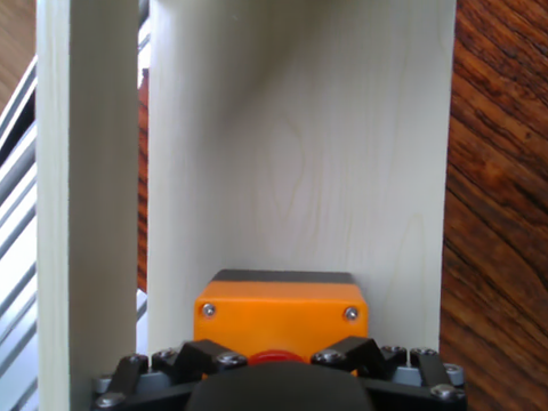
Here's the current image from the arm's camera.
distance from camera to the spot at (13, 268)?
Approximately 0.585 metres.

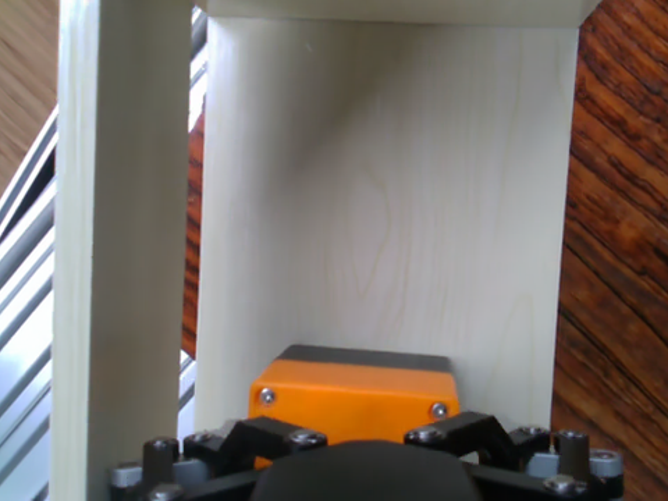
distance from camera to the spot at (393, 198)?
Approximately 0.297 metres.

